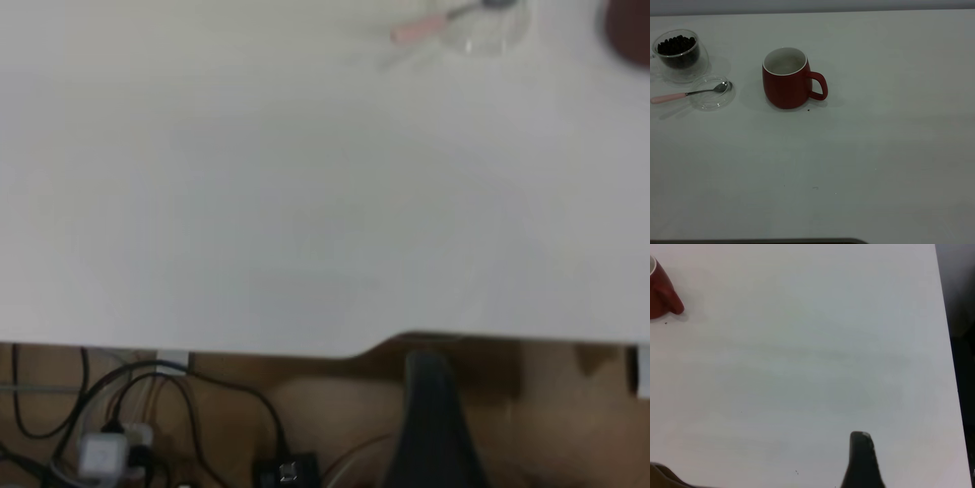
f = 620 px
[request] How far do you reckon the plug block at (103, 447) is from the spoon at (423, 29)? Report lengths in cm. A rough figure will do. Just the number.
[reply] 99
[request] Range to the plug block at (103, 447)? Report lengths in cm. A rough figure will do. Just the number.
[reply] 118
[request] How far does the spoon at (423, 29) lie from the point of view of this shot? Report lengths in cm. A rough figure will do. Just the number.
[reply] 54
